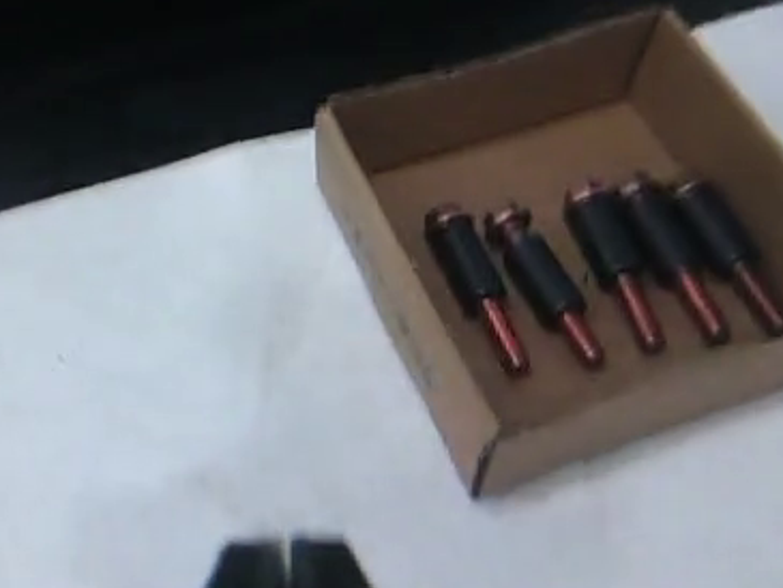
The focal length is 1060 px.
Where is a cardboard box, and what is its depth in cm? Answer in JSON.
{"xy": [661, 395], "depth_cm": 36.8}
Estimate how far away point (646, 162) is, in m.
0.472
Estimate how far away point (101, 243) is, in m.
0.458
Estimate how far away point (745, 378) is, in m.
0.383
